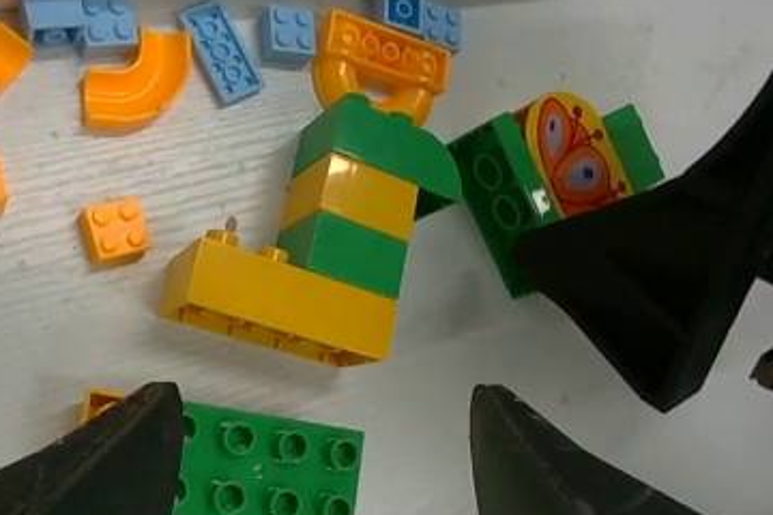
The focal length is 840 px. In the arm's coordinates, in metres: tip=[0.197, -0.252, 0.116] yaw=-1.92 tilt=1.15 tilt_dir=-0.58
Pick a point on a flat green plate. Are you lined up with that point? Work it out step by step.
Flat green plate: at (269, 475)
Going straight down, the gripper lands at: (200, 428)
Offset right in the image: about 0.021 m
Offset up in the image: about -0.013 m
Image right, in the arm's axes = (cos(yaw), sin(yaw)) = (cos(-1.92), sin(-1.92)) = (-0.342, -0.940)
Image up, in the arm's axes = (-sin(yaw), cos(yaw)) = (0.940, -0.342)
Move = offset right * image right + offset up * image up = 0.021 * (-0.342, -0.940) + (-0.013) * (0.940, -0.342) = (-0.019, -0.015) m
New position = tip + move = (0.197, -0.252) + (-0.019, -0.015) = (0.178, -0.267) m
Length of the move = sqrt((-0.019)^2 + (-0.015)^2) = 0.024 m
Lined up (within 0.02 m)? 0.024 >= 0.02, so no
